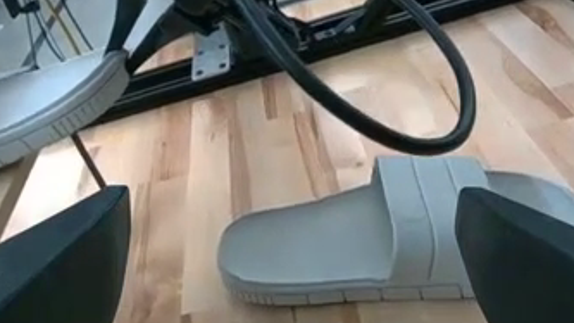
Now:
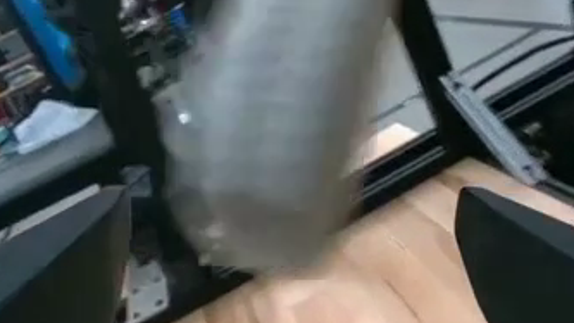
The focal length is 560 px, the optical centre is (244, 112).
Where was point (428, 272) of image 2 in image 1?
[484, 85]
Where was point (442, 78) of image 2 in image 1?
out of view
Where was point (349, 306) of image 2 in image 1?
[400, 100]
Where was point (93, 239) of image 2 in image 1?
on the gripper
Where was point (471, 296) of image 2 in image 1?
[520, 112]
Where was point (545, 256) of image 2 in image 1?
on the gripper
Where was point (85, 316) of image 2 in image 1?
on the gripper
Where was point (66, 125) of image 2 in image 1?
out of view
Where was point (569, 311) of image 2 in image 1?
on the gripper
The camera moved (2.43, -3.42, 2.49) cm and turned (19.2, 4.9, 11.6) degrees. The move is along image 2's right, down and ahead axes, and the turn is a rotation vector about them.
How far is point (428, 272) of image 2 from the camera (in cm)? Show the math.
Same point in image 1: (484, 85)
Lens distortion: small
Corrected for the turn = (484, 85) rotated by (-19.2, -4.9, -11.6) degrees = (443, 230)
Disparity in y = 230 − 272 = -42 px
Pixels from centre = 230 − 112 = 118 px
Depth = (focal length × move down − pixels from centre × move ahead) ÷ disparity = (560 × (-3.42) − 118 × 2.49) ÷ (-42) = (-1915.2 − 293.82) ÷ (-42) = -2209.02 ÷ (-42) = 52.6 cm
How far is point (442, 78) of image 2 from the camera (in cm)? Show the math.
Same point in image 1: out of view, so can't triangulate
Estimated depth ≈ 64.3 cm
